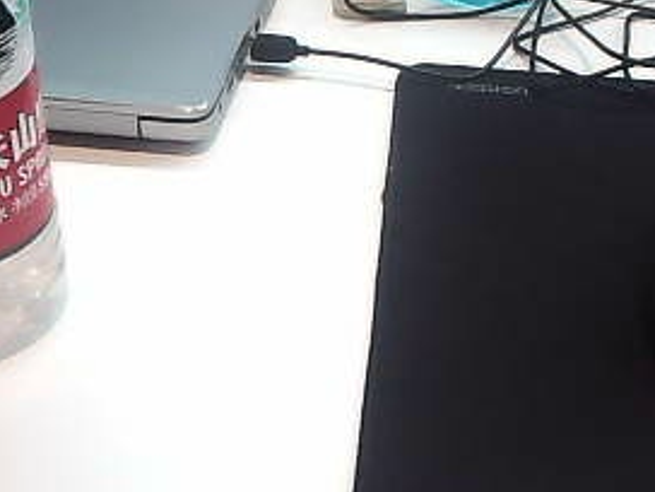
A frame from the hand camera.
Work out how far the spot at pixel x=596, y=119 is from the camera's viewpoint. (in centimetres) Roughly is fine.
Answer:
47
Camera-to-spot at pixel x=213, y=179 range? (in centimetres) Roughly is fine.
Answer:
43
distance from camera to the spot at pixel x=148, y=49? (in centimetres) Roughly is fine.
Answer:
47
